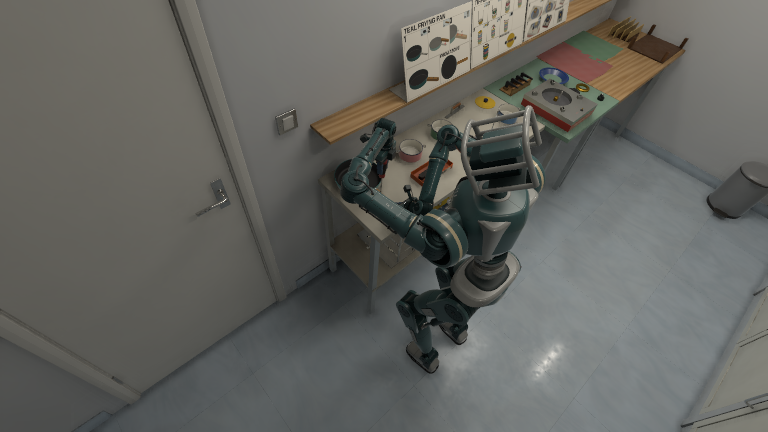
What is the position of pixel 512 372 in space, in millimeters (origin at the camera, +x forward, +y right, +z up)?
(2116, 700, -853)

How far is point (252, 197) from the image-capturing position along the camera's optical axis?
1.588 meters

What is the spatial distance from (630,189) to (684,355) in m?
1.310

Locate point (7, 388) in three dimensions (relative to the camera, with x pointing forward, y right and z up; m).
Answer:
(1.371, -1.330, -0.609)

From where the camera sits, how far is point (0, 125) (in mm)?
900

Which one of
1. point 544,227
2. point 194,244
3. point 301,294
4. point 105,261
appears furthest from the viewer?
point 544,227

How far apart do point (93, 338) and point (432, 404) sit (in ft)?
5.051

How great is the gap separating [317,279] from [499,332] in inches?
44.40

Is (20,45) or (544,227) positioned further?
(544,227)

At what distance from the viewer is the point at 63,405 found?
1.617 metres

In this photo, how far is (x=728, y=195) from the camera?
111.20 inches

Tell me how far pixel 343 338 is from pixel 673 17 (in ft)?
10.344

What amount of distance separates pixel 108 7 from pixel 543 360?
2367 millimetres

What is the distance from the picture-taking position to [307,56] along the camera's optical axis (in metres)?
1.357

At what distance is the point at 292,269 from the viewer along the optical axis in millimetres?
2185

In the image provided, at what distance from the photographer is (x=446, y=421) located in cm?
194.8

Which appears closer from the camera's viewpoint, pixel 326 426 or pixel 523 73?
pixel 326 426

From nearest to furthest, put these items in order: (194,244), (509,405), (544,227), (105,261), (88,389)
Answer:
(105,261), (194,244), (88,389), (509,405), (544,227)

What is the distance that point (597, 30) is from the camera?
290.0 cm

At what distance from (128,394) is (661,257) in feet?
10.709

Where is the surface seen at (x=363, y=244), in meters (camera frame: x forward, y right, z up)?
(2.220, -0.117, -0.163)

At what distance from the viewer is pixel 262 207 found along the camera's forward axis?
1689mm

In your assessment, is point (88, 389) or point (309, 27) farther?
point (88, 389)
